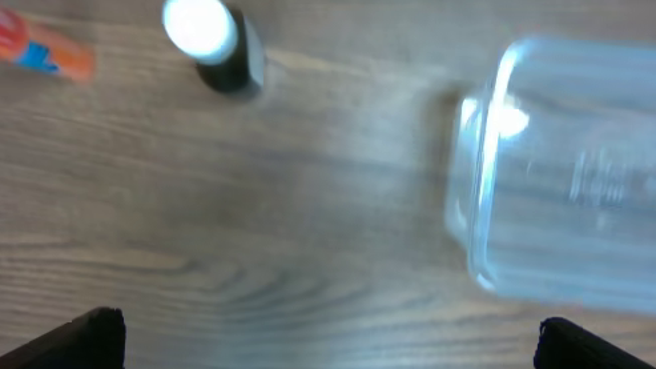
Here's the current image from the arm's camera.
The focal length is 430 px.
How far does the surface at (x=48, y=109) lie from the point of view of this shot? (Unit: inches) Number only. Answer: 12
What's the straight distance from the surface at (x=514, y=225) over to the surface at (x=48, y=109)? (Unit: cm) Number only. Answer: 35
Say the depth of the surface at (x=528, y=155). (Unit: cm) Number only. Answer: 31
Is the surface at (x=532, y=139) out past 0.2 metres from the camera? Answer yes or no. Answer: yes
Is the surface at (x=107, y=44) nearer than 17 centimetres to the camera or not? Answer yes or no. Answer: no
